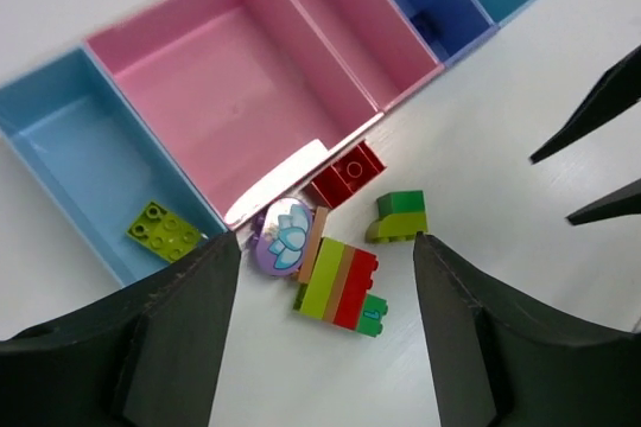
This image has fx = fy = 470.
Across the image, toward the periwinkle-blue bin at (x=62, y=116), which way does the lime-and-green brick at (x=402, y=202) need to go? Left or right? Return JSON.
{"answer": "left"}
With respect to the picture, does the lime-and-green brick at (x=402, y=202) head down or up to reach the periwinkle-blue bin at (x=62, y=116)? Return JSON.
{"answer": "up"}
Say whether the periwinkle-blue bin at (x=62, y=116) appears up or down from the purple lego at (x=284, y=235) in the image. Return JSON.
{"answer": "up"}
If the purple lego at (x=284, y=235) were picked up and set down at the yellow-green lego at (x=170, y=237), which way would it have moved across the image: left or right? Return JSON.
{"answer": "left"}
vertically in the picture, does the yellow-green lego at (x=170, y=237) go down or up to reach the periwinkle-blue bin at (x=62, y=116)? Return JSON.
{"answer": "up"}
